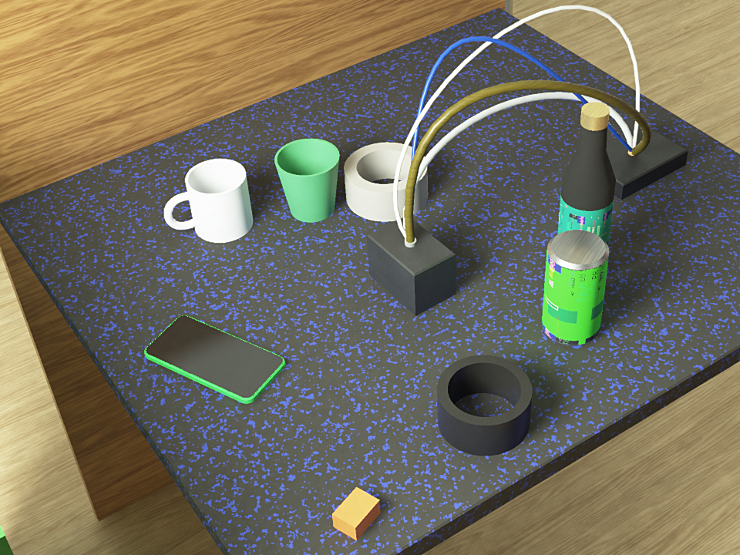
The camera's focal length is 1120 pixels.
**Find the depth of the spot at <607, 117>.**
1.20 meters.

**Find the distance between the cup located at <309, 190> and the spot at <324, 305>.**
0.16 meters.

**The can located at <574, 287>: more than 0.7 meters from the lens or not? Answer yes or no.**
Yes.

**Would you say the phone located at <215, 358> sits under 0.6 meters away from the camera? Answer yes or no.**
No.

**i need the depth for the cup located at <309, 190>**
1.41 meters.

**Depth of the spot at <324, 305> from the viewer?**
1.34 meters.

